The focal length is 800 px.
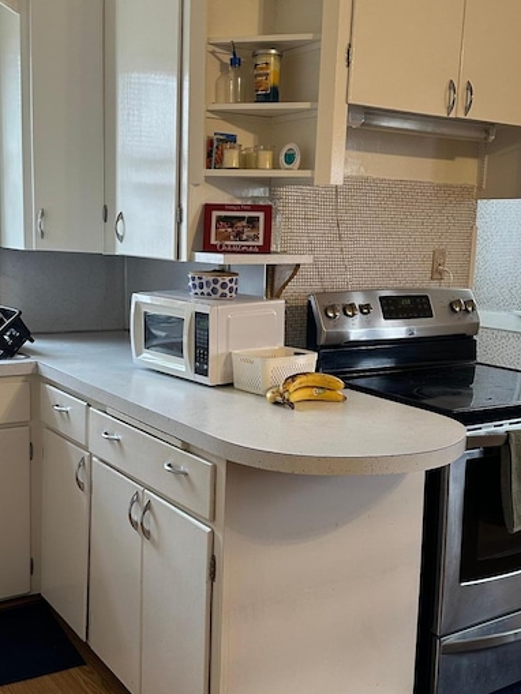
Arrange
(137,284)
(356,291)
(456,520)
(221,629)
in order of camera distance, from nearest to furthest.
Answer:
(221,629) < (456,520) < (356,291) < (137,284)

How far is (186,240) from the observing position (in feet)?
8.17

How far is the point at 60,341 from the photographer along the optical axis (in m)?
3.14

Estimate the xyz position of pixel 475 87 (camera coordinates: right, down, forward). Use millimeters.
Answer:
(689, -832, 2613)

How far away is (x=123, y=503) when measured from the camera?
2.16 m

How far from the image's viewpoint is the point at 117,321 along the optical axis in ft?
11.6

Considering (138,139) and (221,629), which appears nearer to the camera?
(221,629)

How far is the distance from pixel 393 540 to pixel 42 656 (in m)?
1.23

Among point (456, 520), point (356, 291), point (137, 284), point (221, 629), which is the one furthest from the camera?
point (137, 284)

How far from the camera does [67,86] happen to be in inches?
115

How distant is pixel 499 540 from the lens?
231 centimetres

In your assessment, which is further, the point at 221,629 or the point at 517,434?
the point at 517,434

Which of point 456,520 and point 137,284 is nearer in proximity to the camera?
point 456,520

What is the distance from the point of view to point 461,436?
1857 millimetres

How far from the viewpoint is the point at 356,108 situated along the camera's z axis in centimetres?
246

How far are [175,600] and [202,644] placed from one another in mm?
148

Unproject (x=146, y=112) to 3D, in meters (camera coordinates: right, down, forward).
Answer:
(-0.38, -0.78, 2.66)

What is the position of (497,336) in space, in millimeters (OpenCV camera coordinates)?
(1313, -60, 4509)

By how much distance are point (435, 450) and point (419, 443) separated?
0.05 metres

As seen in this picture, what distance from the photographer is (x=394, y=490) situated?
6.60 feet

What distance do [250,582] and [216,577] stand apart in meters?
0.08

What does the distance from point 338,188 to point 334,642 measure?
1.48 meters

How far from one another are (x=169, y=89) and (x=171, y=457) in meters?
1.24
